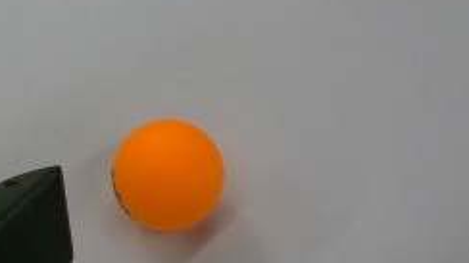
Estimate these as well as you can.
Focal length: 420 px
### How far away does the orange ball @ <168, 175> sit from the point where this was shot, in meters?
0.14 m

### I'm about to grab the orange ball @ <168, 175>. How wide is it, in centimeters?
4 cm

